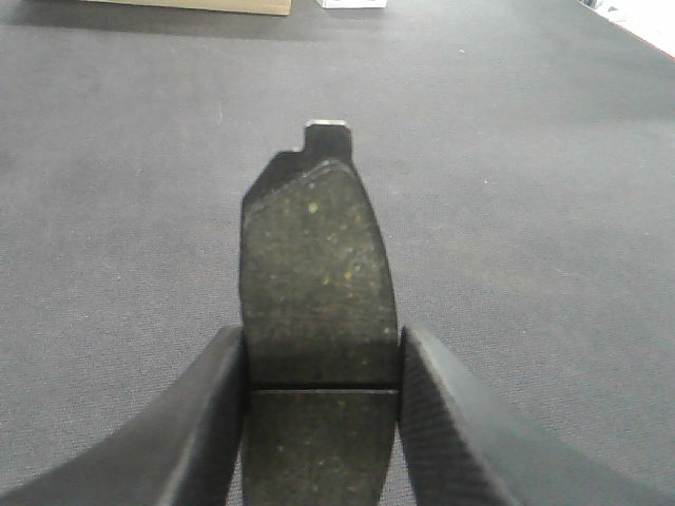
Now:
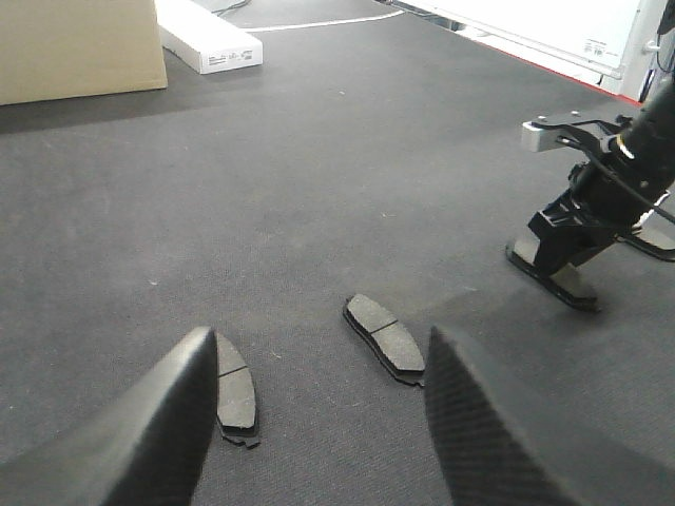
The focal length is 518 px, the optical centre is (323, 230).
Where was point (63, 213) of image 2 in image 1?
[180, 117]
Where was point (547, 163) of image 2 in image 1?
[670, 165]
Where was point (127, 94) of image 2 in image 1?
[249, 15]
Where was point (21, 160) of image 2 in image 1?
[147, 60]
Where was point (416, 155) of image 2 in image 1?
[529, 129]
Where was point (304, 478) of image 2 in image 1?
hidden
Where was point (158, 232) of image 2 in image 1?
[264, 152]
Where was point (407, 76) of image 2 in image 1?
[533, 46]
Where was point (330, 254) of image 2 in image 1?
[425, 208]
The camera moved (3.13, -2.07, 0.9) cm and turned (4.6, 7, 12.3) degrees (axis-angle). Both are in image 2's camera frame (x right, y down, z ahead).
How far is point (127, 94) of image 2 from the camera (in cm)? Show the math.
Same point in image 1: (249, 15)
Lens distortion: small
With the camera's turn undone = (249, 15) rotated by (-4.6, -7, -12.3) degrees = (146, 84)
Shift in x = 146 - 127 = 19 px
Pixels from centre = 146 - 323 = -177 px
Depth = (focal length × move right - pixels from centre × move ahead) / shift = (518 × 3.13 - (-177) × 0.9) / 19 = (1621.34 - (-159.3)) / 19 = 1780.64 / 19 = 93.7 cm
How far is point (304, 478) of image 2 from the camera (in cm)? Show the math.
Same point in image 1: hidden, so can't triangulate
Estimated depth ≈ 36.3 cm
